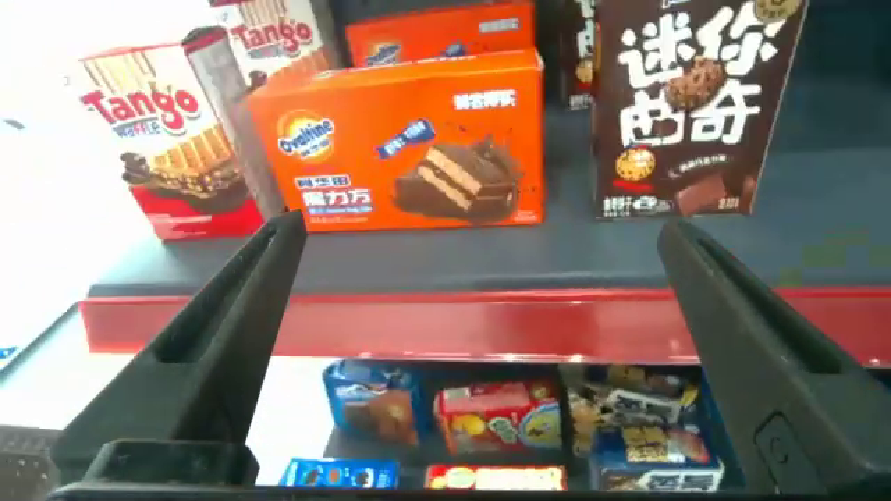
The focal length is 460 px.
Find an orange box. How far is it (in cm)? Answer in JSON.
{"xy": [404, 141], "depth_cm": 27.1}
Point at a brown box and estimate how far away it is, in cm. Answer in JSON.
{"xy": [698, 54], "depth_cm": 22.7}
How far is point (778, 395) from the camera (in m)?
0.08
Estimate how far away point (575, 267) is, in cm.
25.7
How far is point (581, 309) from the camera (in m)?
0.24
